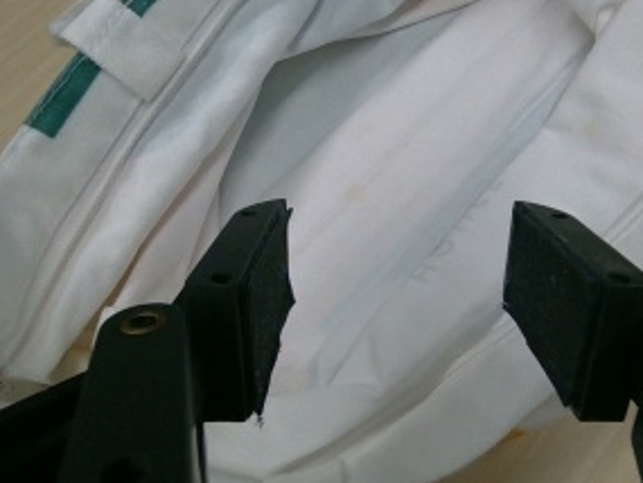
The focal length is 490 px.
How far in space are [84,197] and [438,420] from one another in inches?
5.58

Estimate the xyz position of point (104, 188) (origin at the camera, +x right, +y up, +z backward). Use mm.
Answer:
(-78, 19, -184)

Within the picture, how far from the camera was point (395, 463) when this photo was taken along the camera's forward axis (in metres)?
0.134

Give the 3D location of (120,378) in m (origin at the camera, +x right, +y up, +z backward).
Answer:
(-0.025, -0.017, -0.065)

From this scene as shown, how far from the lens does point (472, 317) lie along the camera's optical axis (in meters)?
0.151

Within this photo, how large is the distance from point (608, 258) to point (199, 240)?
0.176 m

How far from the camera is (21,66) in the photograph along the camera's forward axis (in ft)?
1.116

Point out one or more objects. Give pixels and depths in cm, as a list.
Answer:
- white cloth (432, 172): 21.1 cm

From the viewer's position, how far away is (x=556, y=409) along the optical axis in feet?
0.442

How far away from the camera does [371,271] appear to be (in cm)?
20.2

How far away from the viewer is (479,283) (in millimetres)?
155

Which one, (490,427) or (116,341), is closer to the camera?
(116,341)

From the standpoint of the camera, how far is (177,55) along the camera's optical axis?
0.628 feet

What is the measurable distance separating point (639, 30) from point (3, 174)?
22.6cm

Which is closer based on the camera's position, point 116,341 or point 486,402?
point 116,341

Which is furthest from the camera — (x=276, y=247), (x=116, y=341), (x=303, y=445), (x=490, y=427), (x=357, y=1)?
(x=357, y=1)

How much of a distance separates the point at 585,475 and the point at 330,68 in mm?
212

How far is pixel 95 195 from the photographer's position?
7.20 inches
